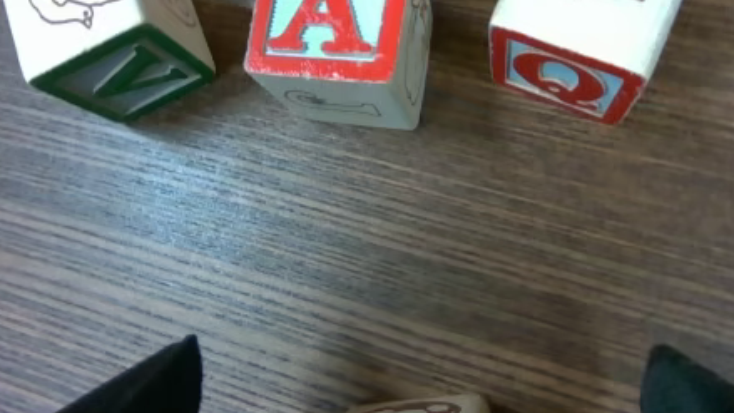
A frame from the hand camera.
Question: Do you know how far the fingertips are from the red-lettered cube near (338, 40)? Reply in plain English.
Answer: Distance from the claw tips to the red-lettered cube near (338, 40) is estimated at 6.3 cm.

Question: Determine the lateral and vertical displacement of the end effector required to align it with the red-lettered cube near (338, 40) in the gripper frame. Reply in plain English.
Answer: The alignment correction needed for the red-lettered cube near (338, 40) in the end effector's frame is 1.6 cm left and 5.1 cm up.

